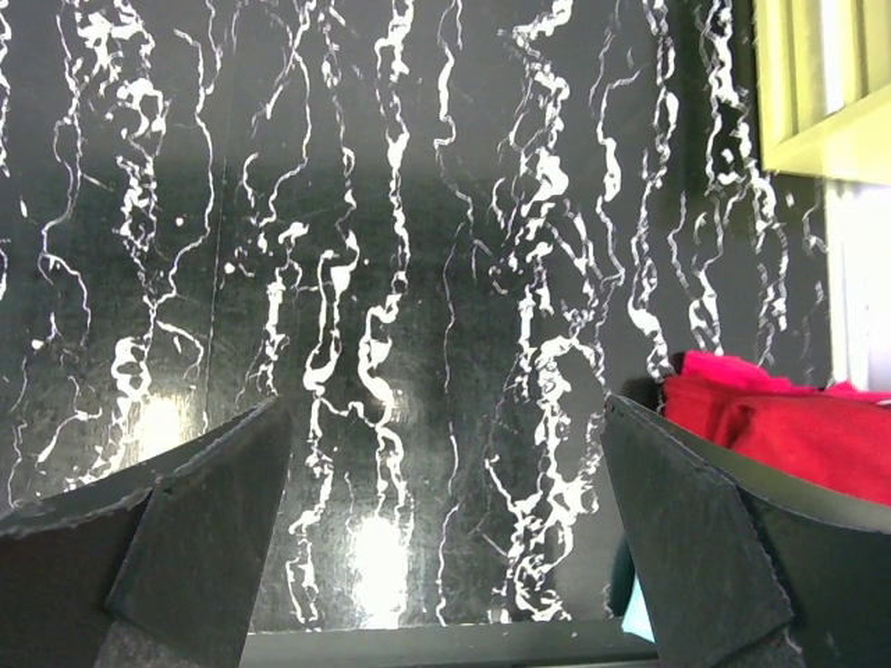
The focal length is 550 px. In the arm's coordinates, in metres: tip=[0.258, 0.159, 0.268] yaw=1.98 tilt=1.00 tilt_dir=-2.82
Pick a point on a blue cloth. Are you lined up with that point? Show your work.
Blue cloth: at (635, 622)
Spot straight below the gripper: (404, 409)
Error right in the picture ~ 0.171 m
Error up in the picture ~ -0.160 m
Picture right, in the arm's axes = (cos(yaw), sin(yaw)) = (cos(1.98), sin(1.98)) = (-0.398, 0.917)
Picture up, in the arm's axes = (-sin(yaw), cos(yaw)) = (-0.917, -0.398)
Move = error right * picture right + error up * picture up = 0.171 * (-0.398, 0.917) + (-0.160) * (-0.917, -0.398) = (0.079, 0.220) m
New position = tip + move = (0.258, 0.159) + (0.079, 0.220) = (0.337, 0.379) m
Distance to move = sqrt(0.079**2 + 0.220**2) = 0.234 m
Lined up (within 0.02 m)? 0.234 >= 0.02, so no
